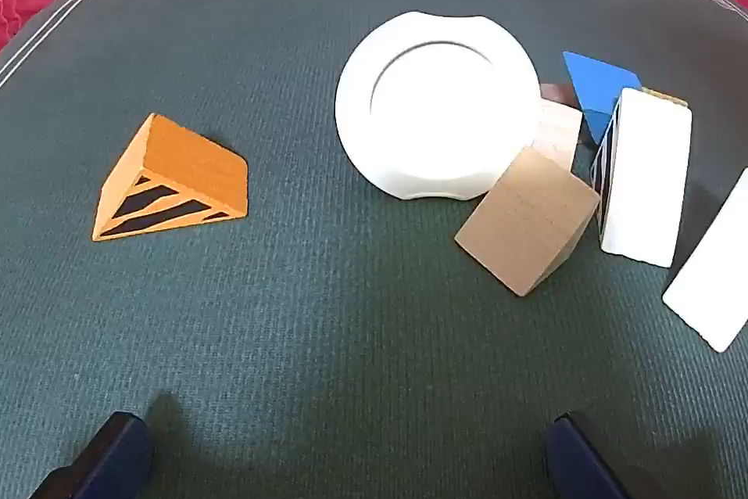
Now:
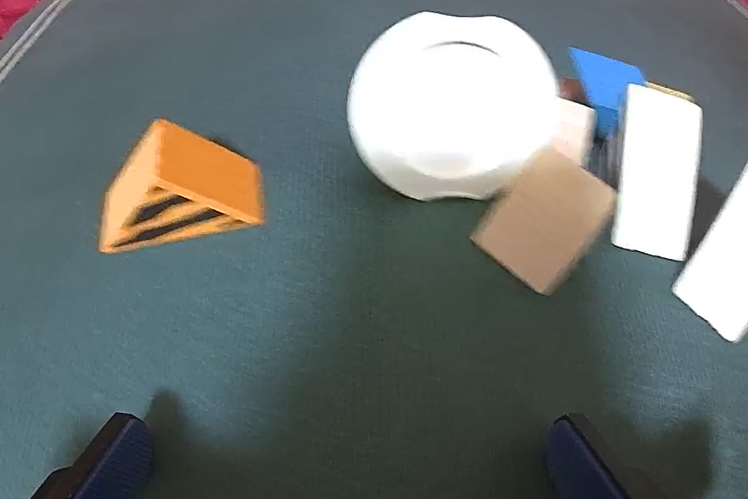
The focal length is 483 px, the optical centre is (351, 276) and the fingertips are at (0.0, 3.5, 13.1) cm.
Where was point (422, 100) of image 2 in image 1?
[405, 100]
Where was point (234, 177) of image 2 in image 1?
[220, 170]
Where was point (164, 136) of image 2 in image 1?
[153, 128]
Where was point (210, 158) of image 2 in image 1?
[199, 151]
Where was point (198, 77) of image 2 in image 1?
[199, 76]
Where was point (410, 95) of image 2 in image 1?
[393, 95]
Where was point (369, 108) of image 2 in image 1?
[353, 106]
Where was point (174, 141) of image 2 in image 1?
[163, 133]
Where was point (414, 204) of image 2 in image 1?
[398, 203]
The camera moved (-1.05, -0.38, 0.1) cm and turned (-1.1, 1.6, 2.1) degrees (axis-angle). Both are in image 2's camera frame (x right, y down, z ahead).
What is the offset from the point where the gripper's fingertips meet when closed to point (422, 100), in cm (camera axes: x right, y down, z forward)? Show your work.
Same point in image 1: (405, 100)
Lens distortion: small
Corrected for the turn = (405, 100) rotated by (1.1, -1.6, -2.1) degrees = (385, 88)
Shift in x = 385 - 422 = -37 px
Pixels from centre = 385 - 351 = 34 px
Depth = (focal length * move right - pixels from centre * move ahead) / shift = (483 * (-1.05) - 34 * 0.1) / (-37) = (-507.15 - 3.4) / (-37) = -510.55 / (-37) = 13.8 cm
Right of the camera: about 2.2 cm
Down from the camera: about -5.3 cm
Offset = (right, down, depth) - fingertips = (2.2, -5.3, 13.8) - (0.0, 3.5, 13.1) = (2.2, -8.8, 0.7) cm
If I closed now, would that point be between the fingertips? no
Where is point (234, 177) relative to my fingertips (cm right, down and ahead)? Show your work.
Same point in image 1: (220, 170)
Lens distortion: small
Corrected for the turn = (220, 170) rotated by (1.1, -1.6, -2.1) degrees = (201, 165)
Shift in x = 201 - 234 = -33 px
Pixels from centre = 201 - 351 = -150 px
Depth = (focal length * move right - pixels from centre * move ahead) / shift = (483 * (-1.05) - (-150) * 0.1) / (-33) = (-507.15 - (-15)) / (-33) = -492.15 / (-33) = 14.9 cm
Right of the camera: about -3.7 cm
Down from the camera: about -3.2 cm
Offset = (right, down, depth) - fingertips = (-3.7, -3.2, 14.9) - (0.0, 3.5, 13.1) = (-3.7, -6.7, 1.8) cm
If I closed now, would that point be between the fingertips? no
